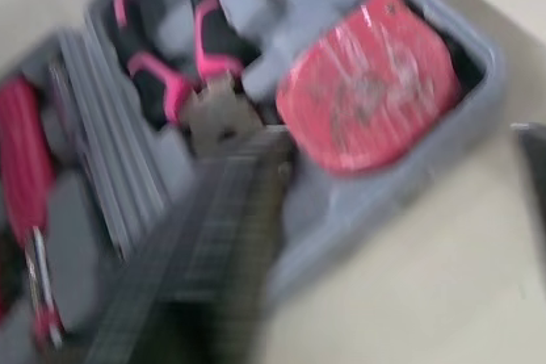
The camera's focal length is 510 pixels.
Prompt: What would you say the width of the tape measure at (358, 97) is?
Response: ~5.7 cm

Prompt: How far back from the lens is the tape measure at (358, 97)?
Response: ~16.5 cm

